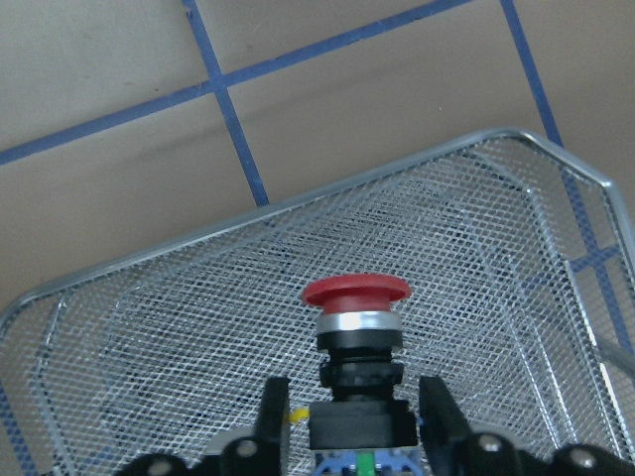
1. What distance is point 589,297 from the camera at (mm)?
about 375 mm
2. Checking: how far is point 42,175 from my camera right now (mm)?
about 349 mm
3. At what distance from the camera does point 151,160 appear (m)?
about 0.354 m
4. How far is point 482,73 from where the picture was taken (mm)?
about 368 mm
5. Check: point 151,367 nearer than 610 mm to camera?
yes
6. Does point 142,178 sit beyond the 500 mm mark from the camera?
no
